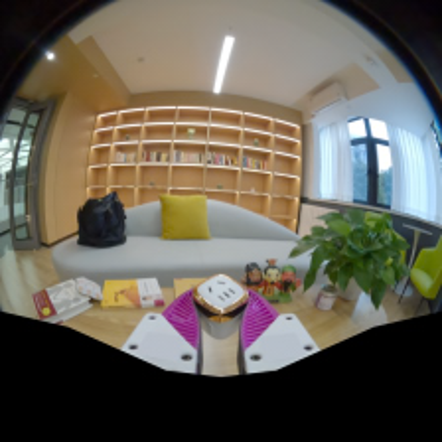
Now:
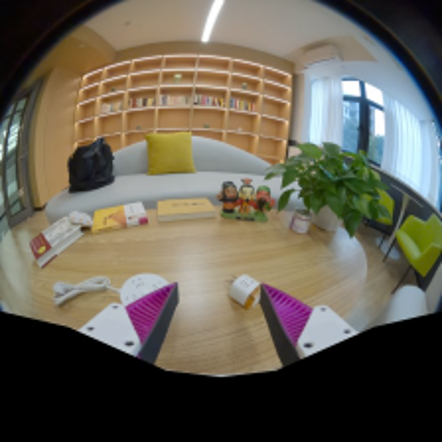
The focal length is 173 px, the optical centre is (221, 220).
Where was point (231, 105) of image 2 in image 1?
[244, 164]
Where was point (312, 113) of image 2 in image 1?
[322, 165]
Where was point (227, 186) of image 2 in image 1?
[251, 269]
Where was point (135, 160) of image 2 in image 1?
[148, 221]
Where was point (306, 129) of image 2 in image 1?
[317, 183]
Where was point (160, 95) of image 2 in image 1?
[174, 151]
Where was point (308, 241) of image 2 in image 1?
[334, 317]
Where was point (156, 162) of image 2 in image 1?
[171, 227]
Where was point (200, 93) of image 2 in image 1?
[213, 151]
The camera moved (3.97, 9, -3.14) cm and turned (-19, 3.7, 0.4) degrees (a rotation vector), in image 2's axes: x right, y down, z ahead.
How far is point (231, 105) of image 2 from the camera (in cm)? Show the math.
In image 1: (244, 164)
Lens distortion: too large to triangulate
Depth by eye ≈ 245.1 cm
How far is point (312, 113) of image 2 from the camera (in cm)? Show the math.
In image 1: (322, 165)
Lens distortion: too large to triangulate
Depth by eye ≈ 244.0 cm
